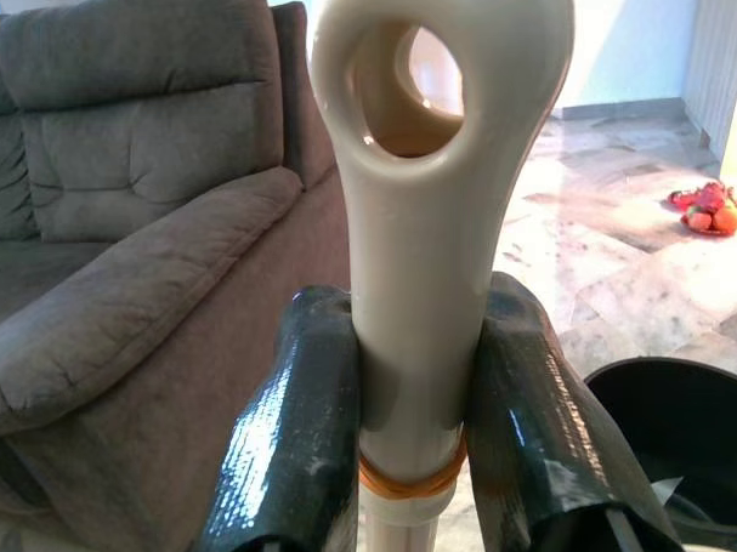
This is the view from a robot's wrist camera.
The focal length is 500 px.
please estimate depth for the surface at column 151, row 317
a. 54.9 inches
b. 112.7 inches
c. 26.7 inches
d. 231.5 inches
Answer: c. 26.7 inches
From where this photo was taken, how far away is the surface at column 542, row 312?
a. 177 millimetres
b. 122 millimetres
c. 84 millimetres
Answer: c. 84 millimetres
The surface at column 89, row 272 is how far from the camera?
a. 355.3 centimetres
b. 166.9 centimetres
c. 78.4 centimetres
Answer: c. 78.4 centimetres
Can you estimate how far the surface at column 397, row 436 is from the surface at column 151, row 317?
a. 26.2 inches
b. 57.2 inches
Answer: a. 26.2 inches
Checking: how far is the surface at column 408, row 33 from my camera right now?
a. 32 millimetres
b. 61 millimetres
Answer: b. 61 millimetres
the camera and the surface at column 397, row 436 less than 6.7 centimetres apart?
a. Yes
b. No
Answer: b. No
